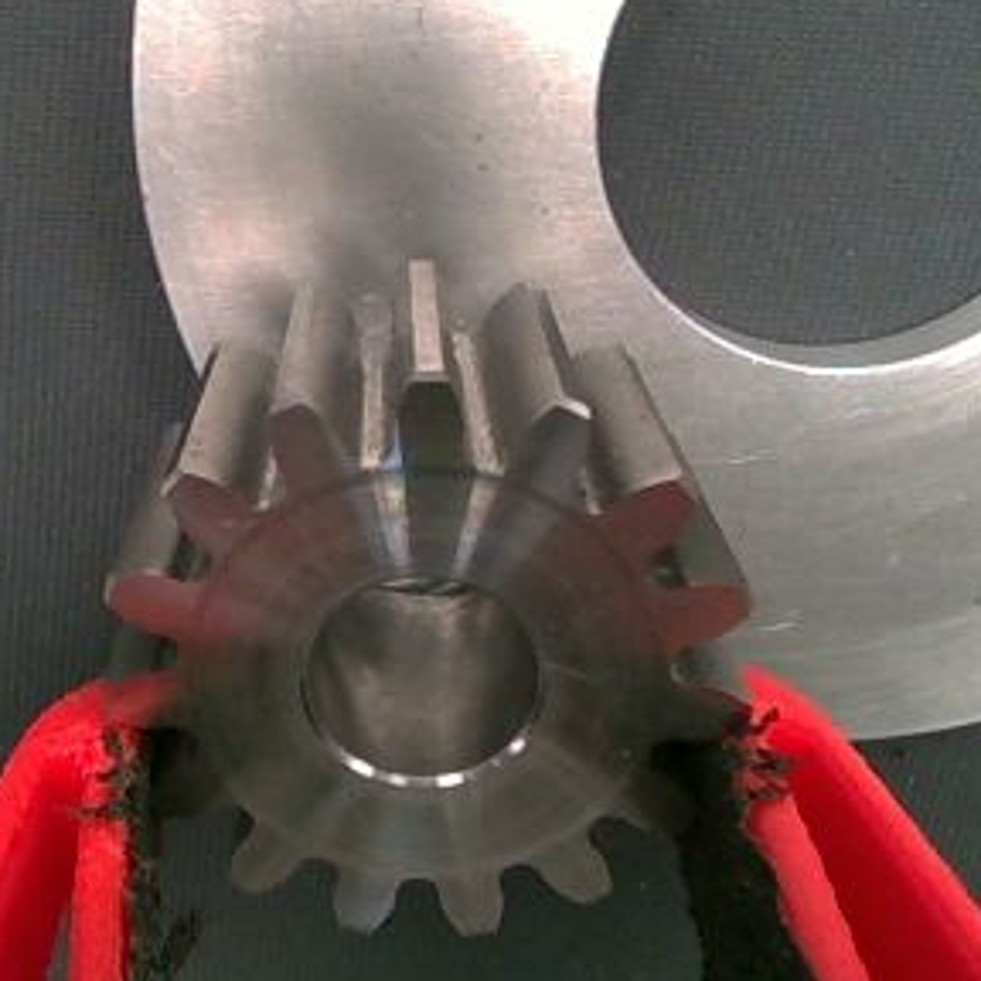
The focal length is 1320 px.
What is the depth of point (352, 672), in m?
0.086
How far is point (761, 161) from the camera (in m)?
0.129
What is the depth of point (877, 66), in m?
0.125
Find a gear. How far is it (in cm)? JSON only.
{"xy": [427, 560], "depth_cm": 8.0}
